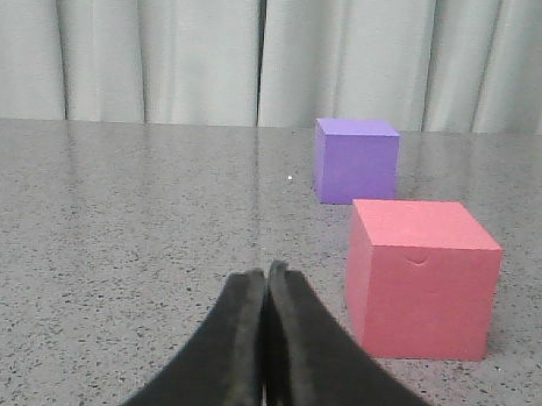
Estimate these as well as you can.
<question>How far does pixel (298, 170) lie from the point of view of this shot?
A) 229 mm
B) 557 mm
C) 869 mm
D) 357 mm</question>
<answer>B</answer>
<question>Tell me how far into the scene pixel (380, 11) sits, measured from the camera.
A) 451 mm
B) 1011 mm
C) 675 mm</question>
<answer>C</answer>
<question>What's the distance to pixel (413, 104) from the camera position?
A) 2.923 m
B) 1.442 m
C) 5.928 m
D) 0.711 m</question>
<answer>D</answer>
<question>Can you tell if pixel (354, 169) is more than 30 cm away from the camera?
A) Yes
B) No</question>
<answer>A</answer>
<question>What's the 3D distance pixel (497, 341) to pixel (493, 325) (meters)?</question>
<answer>0.016 m.</answer>
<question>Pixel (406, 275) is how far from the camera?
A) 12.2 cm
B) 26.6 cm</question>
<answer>B</answer>
